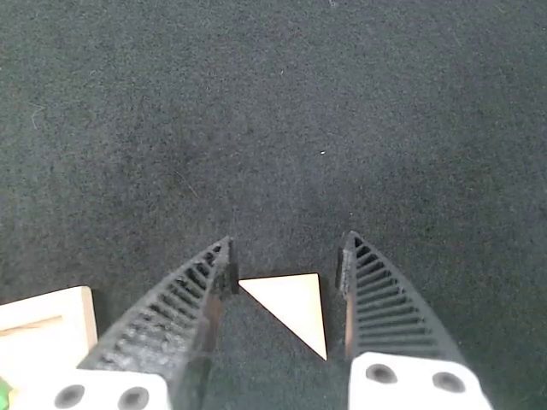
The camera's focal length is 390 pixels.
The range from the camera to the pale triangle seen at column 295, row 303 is 168 millimeters.
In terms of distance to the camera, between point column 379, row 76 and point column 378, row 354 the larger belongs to point column 379, row 76.
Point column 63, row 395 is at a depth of 73 millimeters.
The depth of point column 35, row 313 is 171 millimeters.
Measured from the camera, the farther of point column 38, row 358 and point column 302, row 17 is point column 302, row 17.
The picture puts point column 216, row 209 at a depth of 181 millimeters.
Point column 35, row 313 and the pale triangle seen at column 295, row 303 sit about 114 millimeters from each other.
